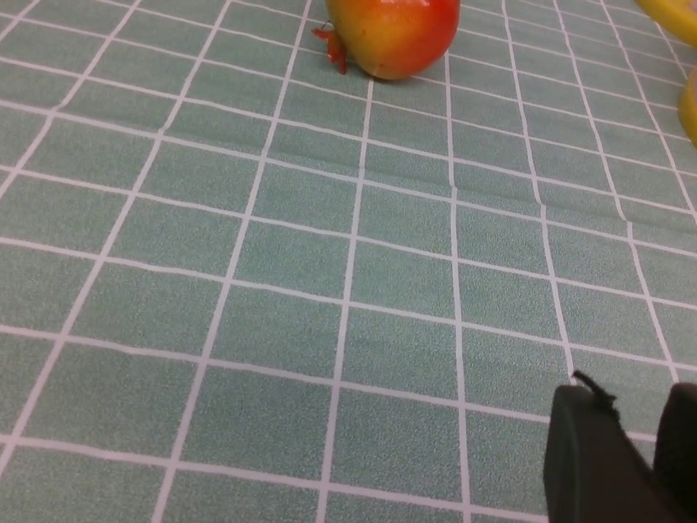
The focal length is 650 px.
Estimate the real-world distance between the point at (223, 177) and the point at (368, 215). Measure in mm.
Looks like 69 millimetres.

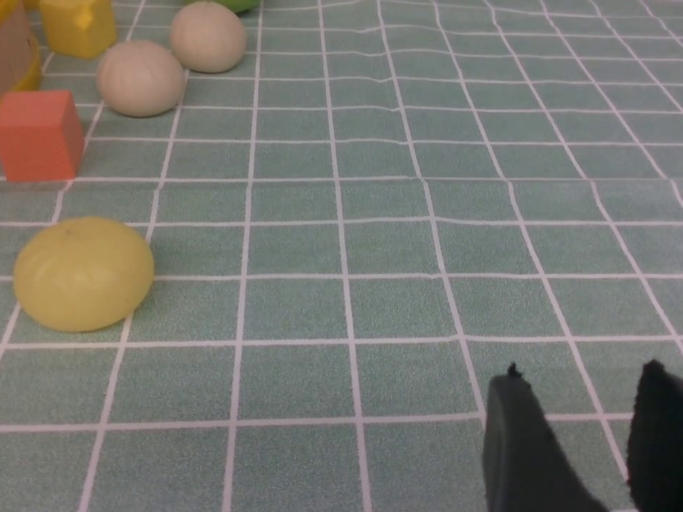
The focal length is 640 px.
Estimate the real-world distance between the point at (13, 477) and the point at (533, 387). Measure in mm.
Looks like 195 millimetres.

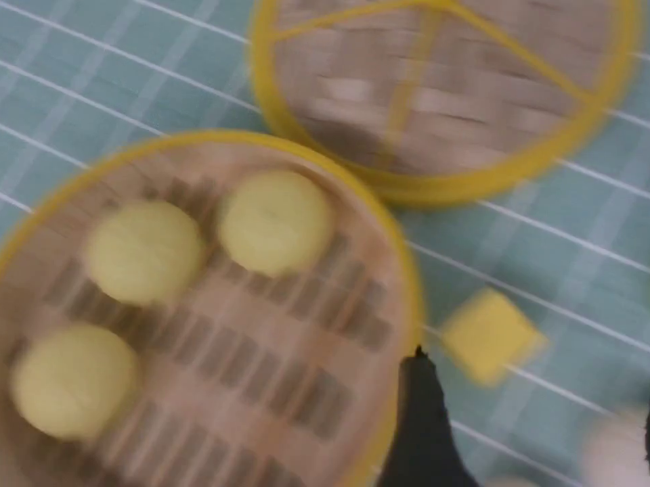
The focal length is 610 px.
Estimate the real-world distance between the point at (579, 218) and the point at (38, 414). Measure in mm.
Looks like 280 millimetres.

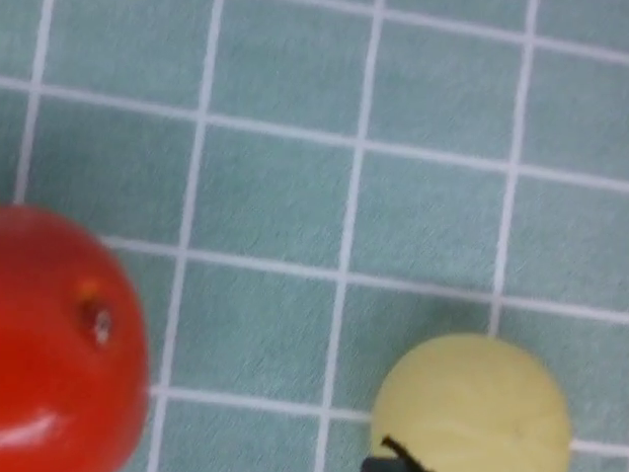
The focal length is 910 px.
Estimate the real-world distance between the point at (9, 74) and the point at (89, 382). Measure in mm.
Looks like 109 millimetres.

